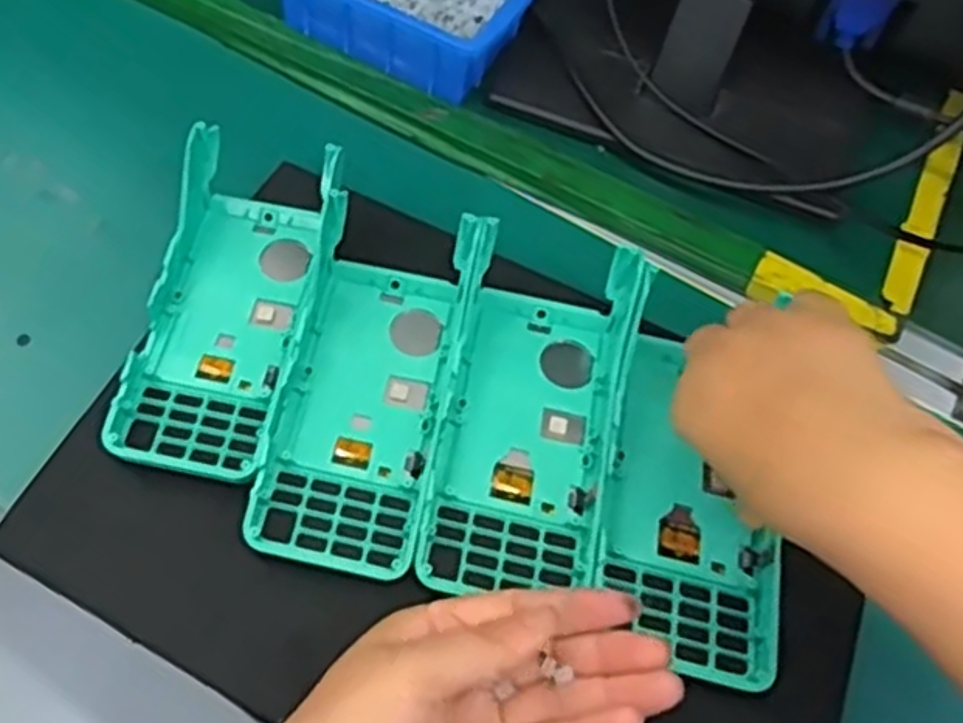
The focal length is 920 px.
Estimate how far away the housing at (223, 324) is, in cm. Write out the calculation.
Endpoints: (329, 145), (229, 483)
Physical span ≈ 16.9 cm
Apparent span = √((329 - 229)² + (483 - 145)²) = 352 px
Distance = focal length · physical span / apparent span = 920 · 16.9 / 352 = 44.2 cm
